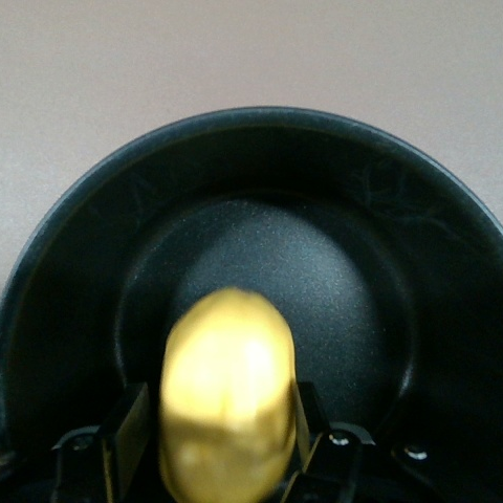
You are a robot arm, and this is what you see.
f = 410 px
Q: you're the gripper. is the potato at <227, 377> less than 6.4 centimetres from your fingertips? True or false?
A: True.
